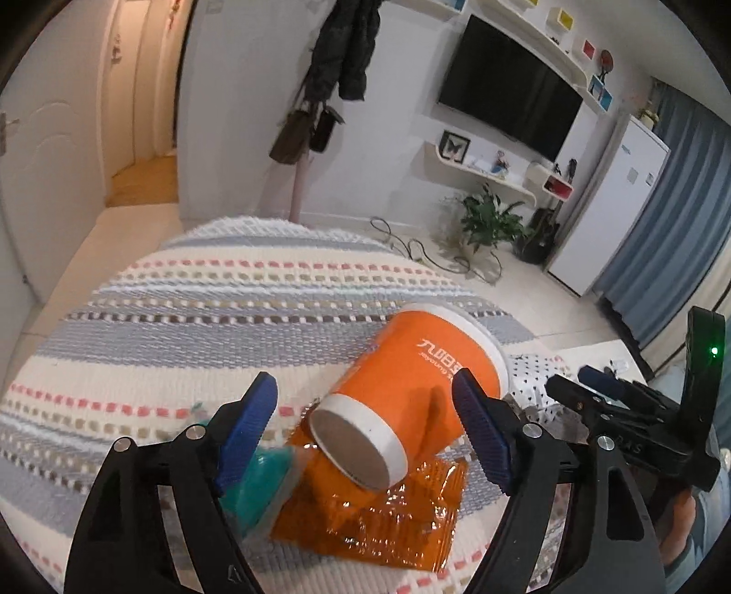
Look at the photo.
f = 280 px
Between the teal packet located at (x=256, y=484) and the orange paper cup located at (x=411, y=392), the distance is 8.3 centimetres.
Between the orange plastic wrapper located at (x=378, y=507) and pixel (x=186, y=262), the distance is 22.4 centimetres.
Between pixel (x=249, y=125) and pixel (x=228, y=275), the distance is 135.9 centimetres.
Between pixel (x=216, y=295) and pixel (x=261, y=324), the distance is 4.3 centimetres.
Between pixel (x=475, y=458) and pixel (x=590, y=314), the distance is 261.0 centimetres.
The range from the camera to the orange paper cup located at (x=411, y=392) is 12.2 centimetres.
